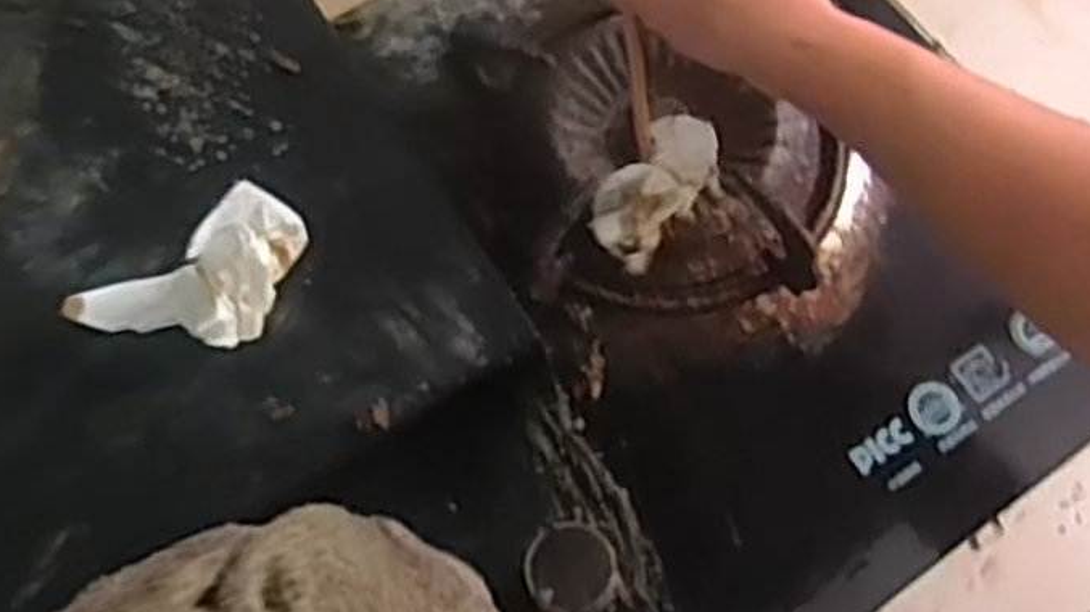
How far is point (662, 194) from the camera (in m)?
0.45
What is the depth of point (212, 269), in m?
0.40
